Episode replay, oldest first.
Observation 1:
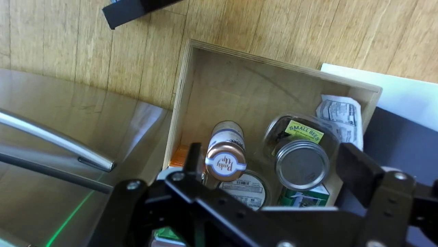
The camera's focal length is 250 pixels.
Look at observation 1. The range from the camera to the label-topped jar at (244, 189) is forty-nine centimetres.
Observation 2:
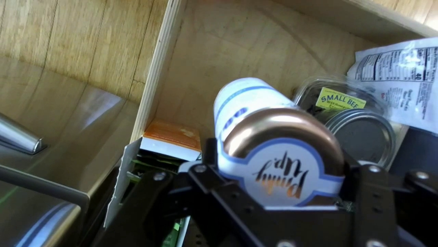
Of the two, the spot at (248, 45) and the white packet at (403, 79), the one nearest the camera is the white packet at (403, 79).
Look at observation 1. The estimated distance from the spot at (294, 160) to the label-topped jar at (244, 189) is thirteen centimetres.
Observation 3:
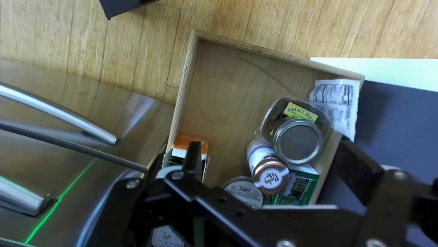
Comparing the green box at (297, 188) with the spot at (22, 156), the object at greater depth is the green box at (297, 188).
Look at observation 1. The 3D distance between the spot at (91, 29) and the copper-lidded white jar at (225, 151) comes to ninety-one centimetres.
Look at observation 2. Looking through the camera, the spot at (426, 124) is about twenty-eight centimetres away.
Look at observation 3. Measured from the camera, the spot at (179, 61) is one hundred six centimetres away.
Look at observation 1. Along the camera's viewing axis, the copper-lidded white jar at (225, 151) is thirty-nine centimetres out.
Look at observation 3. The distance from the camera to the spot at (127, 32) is one hundred two centimetres.
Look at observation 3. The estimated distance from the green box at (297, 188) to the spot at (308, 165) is five centimetres.
